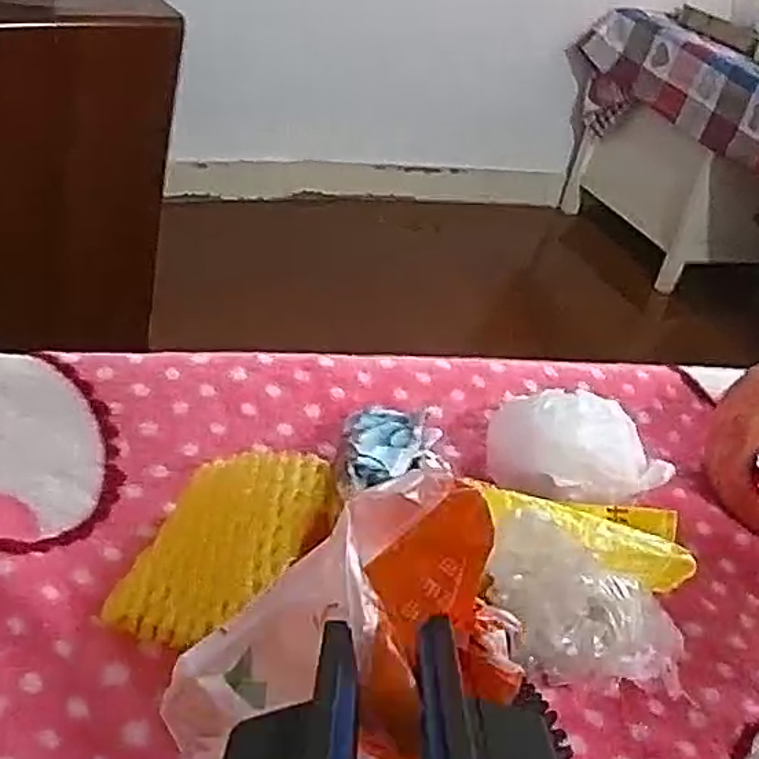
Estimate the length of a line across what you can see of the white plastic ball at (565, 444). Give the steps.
Actual size ≈ 6.8 cm
Edge pixels: (485, 435), (649, 454)
Size in the image = √((649 - 485)² + (454 - 435)²) = 165 px
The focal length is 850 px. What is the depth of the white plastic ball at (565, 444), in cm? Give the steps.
Distance = focal length · actual size / size in the image = 850 · 6.8 / 165 = 35.0 cm
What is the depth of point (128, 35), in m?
0.639
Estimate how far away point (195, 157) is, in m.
1.544
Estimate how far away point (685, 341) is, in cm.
163.0
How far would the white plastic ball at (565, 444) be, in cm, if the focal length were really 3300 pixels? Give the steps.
Distance = focal length · actual size / size in the image = 3300 · 6.8 / 165 = 136.0 cm
